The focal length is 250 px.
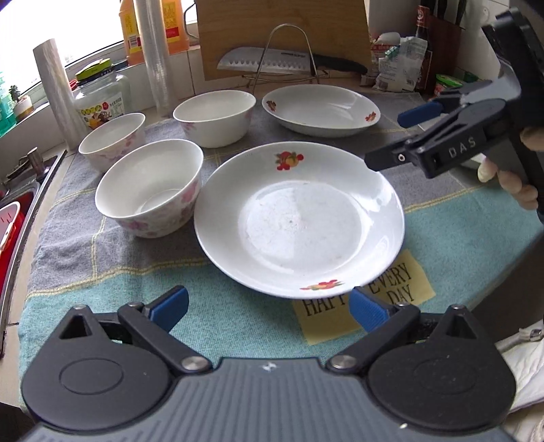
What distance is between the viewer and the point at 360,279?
17.9cm

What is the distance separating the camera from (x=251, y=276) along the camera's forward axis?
0.644 ft

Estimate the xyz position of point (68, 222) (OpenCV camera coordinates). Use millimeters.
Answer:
(-282, -7, 274)

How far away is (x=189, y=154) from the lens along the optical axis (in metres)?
0.250

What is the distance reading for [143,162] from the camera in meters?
0.255

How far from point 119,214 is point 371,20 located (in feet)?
2.220

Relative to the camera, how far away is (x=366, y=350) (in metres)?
0.065

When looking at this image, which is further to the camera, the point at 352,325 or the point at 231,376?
the point at 352,325

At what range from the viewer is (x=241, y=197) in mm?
262

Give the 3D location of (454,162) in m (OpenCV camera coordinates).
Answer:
(0.115, -0.041, 0.125)

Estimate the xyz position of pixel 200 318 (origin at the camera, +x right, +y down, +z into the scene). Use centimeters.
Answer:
(-5.8, 7.5, 19.7)

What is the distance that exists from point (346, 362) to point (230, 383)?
0.031 meters

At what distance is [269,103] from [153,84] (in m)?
0.224

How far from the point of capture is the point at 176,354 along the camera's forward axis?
0.210ft

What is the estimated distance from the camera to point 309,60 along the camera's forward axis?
1.343 ft

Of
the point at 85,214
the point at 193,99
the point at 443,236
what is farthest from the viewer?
the point at 193,99

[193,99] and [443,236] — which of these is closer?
[443,236]

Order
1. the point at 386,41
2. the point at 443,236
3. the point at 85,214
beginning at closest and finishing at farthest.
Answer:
the point at 443,236 < the point at 85,214 < the point at 386,41

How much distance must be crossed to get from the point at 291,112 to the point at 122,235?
0.320 meters

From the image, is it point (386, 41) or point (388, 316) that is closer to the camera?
point (388, 316)

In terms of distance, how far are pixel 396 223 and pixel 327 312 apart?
0.098m

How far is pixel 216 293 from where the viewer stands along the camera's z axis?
0.211 m

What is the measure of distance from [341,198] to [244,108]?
199mm
